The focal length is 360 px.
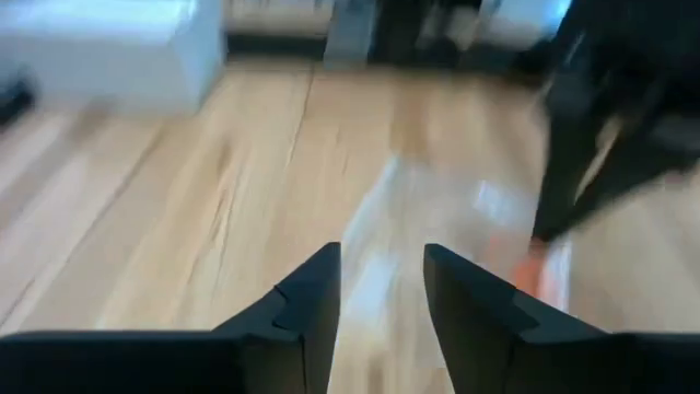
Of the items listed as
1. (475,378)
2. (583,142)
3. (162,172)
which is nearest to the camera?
(475,378)

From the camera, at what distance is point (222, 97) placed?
0.353m

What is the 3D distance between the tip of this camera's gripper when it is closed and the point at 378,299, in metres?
0.119

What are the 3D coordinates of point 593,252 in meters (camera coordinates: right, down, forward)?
(0.170, 0.037, 0.249)

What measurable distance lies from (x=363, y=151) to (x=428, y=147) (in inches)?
2.29

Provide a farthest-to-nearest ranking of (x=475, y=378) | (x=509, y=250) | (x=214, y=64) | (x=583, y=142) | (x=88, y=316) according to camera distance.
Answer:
(x=214, y=64)
(x=509, y=250)
(x=88, y=316)
(x=583, y=142)
(x=475, y=378)

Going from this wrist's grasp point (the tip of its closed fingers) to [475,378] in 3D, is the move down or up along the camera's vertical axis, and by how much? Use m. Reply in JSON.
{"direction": "down", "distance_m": 0.018}

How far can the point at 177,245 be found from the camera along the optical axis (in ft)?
0.790

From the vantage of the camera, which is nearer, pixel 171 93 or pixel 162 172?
pixel 162 172

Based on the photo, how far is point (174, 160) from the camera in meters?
0.294

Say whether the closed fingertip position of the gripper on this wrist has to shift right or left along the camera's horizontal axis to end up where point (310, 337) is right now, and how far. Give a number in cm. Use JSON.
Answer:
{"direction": "left", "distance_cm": 1.8}

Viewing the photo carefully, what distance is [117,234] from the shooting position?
244mm

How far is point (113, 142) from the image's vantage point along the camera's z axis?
12.01 inches

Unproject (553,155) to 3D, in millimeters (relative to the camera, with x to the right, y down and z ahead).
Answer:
(106, -23, 186)

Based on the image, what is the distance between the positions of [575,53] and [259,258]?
21.6cm

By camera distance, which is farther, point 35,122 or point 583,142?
point 35,122

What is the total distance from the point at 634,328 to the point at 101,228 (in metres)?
0.356

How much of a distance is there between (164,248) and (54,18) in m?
0.226

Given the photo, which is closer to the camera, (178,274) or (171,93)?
(178,274)

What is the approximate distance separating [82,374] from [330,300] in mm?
52

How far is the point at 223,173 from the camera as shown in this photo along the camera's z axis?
28.6 centimetres

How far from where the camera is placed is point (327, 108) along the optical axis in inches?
13.62

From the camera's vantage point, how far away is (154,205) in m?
0.263

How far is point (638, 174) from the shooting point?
0.163m

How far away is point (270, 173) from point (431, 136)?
14.9 cm

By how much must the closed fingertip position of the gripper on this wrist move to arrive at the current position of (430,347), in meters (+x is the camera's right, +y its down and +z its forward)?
(0.034, 0.065, 0.093)

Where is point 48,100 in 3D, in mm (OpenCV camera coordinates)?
(-296, -98, 341)
